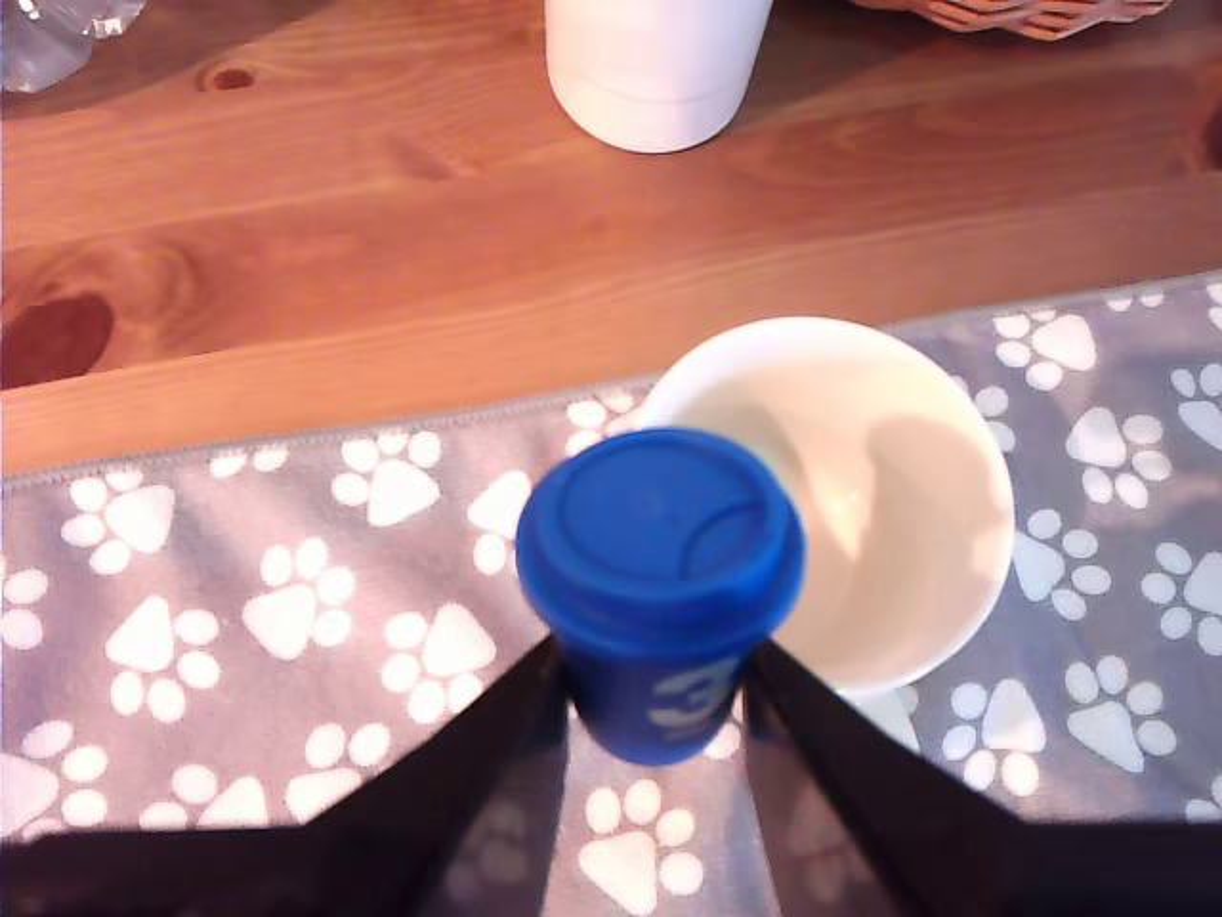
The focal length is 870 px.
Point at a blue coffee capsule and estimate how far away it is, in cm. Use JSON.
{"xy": [659, 543], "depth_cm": 9.3}
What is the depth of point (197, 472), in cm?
26.5
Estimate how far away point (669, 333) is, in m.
0.288
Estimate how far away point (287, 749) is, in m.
0.240
